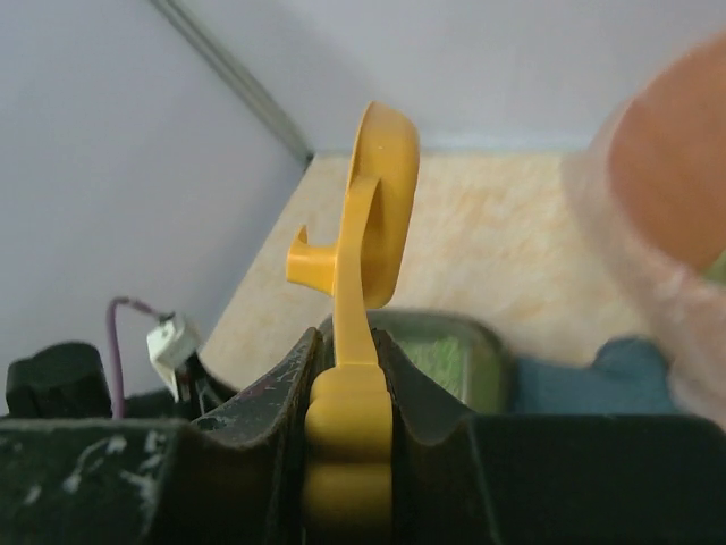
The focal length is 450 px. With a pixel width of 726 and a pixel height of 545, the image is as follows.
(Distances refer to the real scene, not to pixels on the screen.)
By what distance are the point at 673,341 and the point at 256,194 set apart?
2.749 ft

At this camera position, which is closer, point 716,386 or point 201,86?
point 716,386

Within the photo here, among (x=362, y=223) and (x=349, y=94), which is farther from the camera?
(x=349, y=94)

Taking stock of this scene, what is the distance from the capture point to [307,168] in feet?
3.198

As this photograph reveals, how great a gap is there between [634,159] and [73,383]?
1.566ft

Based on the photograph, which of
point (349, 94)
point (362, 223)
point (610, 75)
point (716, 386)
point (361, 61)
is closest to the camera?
point (362, 223)

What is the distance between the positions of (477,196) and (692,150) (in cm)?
35.0

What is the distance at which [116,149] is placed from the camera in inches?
29.51

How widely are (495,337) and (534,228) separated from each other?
0.197 meters

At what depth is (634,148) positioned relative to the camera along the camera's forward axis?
1.063ft

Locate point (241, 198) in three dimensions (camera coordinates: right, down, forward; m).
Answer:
(-0.259, -0.166, 0.943)

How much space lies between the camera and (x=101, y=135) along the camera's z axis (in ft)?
2.392

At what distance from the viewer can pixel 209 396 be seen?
429 mm

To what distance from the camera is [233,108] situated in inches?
35.26

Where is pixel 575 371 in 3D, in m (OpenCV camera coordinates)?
(0.209, 0.094, 0.433)

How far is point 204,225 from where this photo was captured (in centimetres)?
89.2

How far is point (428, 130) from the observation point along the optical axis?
2.586 ft

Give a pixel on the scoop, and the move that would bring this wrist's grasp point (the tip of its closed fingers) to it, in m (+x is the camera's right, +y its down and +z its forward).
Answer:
[381,194], offset (0.011, -0.054, 0.034)
